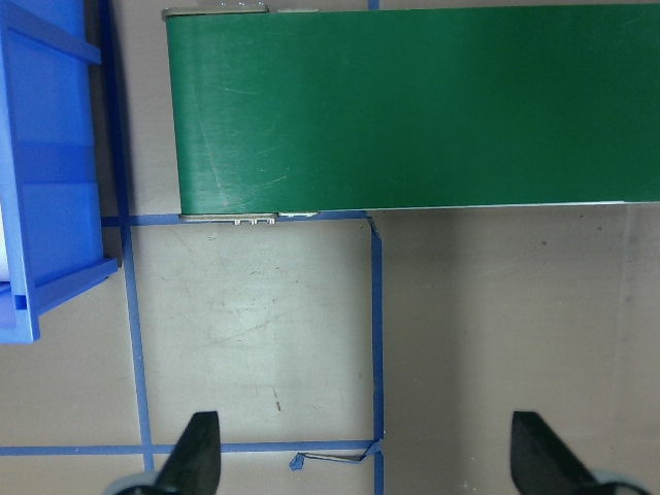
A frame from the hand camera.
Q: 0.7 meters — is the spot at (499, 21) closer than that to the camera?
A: yes
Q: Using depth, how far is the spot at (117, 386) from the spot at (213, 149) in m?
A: 0.273
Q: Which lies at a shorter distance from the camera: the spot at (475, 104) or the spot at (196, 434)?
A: spot at (196, 434)
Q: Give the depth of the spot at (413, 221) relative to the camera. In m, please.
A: 0.455
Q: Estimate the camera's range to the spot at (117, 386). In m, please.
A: 0.485
